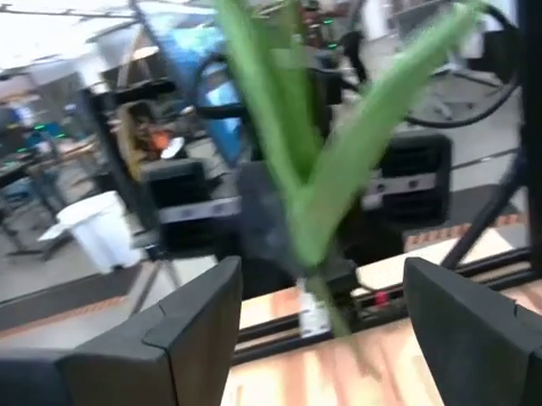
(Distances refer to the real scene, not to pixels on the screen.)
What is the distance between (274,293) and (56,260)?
3.564 metres

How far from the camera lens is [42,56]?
13.840 ft

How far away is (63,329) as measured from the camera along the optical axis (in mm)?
2628

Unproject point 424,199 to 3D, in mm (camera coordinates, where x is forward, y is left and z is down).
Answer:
(224, -94, -2)

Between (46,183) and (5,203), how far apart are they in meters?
0.715

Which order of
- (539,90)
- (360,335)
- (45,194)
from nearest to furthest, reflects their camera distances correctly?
(539,90), (360,335), (45,194)

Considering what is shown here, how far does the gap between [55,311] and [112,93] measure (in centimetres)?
256.3

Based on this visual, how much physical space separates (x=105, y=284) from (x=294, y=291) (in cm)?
260.9

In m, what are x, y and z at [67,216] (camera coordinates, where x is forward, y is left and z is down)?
(2.955, 1.573, 0.108)

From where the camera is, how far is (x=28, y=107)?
4327 mm

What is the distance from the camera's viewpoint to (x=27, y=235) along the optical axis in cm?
439.4

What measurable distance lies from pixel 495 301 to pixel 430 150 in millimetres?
158

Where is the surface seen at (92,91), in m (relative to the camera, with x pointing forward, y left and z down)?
(0.913, 0.425, -0.267)

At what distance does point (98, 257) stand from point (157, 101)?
2.418 meters

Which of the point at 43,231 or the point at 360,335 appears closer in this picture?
the point at 360,335

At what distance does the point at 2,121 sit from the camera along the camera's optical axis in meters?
3.710

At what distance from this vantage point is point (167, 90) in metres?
1.061

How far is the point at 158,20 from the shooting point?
81.5 cm

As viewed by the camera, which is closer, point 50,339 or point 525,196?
point 525,196

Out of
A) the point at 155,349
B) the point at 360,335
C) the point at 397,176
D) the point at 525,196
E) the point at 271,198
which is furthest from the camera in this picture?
the point at 360,335

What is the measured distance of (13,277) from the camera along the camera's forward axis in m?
3.696

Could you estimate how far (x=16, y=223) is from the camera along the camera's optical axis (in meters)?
4.717

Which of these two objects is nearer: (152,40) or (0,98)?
(152,40)
